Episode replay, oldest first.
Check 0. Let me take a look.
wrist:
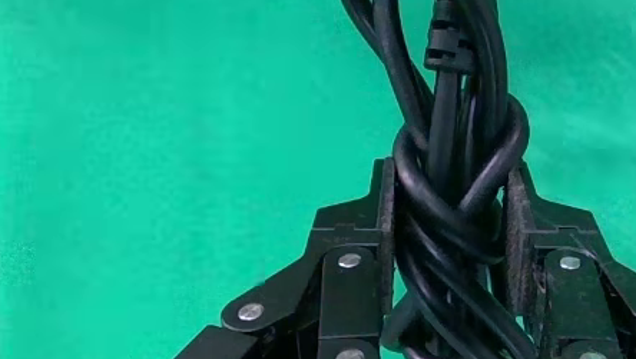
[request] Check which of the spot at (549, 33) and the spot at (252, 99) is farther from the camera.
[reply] the spot at (252, 99)
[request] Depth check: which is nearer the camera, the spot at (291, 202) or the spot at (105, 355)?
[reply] the spot at (291, 202)
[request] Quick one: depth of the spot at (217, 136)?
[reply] approx. 332 millimetres
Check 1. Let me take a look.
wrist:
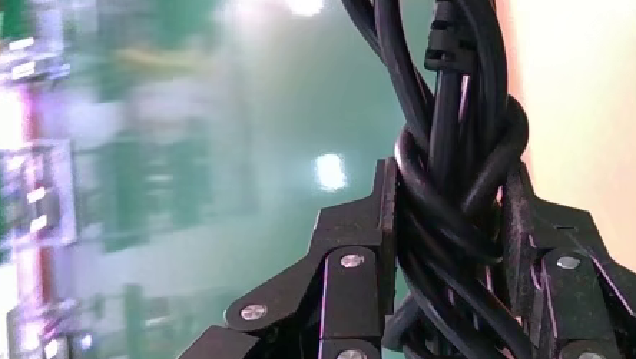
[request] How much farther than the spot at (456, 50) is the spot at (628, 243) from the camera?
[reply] approx. 182 millimetres
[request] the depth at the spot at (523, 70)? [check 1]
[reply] approx. 418 millimetres
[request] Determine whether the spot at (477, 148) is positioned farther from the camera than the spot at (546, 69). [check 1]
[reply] no
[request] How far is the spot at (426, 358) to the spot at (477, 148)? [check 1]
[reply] approx. 56 millimetres
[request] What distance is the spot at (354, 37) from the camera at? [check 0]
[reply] approx. 299 millimetres
